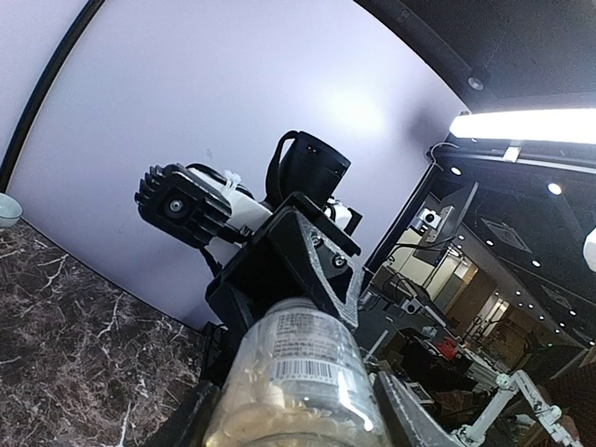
Need depth of the surface at (x=290, y=84) from the camera. Measure in centimetres. Answer in a sentence.
Measured from the camera, the surface at (x=290, y=84) is 72.0 cm away.
closest to cam between the surface at (x=561, y=169) and the surface at (x=428, y=33)? Answer in a sentence.
In this photo, of the surface at (x=561, y=169) and the surface at (x=428, y=33), the one closer to the camera is the surface at (x=561, y=169).
How distant is the surface at (x=533, y=123) from the surface at (x=428, y=33) (centimetres)? Answer in a sentence.
The vector from the surface at (x=428, y=33) to the surface at (x=533, y=123) has a length of 228.7 cm.
Compute the depth of the surface at (x=388, y=104) in camera coordinates. Measure in centimetres. Answer in a sentence.
From where the picture was taken, the surface at (x=388, y=104) is about 76.2 cm away.
